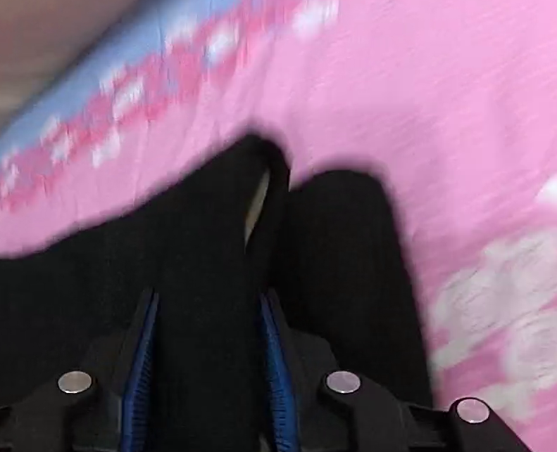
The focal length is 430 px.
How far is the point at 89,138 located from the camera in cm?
36.0

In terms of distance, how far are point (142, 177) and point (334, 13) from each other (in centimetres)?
16.5

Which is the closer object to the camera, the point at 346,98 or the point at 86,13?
the point at 346,98

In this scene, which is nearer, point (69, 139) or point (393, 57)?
point (393, 57)

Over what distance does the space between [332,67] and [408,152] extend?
81 mm

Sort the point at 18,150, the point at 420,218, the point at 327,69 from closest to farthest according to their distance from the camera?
the point at 420,218
the point at 327,69
the point at 18,150

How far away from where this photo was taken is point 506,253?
134mm

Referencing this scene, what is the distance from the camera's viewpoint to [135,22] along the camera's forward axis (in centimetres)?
40.2

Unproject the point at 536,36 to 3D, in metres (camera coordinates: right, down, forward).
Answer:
(0.125, -0.083, 0.163)

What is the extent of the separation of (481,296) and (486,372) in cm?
2.6

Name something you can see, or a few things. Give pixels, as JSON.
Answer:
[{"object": "black pants", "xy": [197, 237]}]

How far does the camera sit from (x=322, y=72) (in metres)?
0.230

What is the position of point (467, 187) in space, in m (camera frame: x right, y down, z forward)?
(0.072, -0.013, 0.153)

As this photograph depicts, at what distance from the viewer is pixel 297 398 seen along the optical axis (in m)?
0.080

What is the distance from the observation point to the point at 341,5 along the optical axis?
0.248 meters

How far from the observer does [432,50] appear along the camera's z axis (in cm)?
19.4

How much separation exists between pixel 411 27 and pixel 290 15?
0.099 m

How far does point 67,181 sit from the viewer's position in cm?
34.0
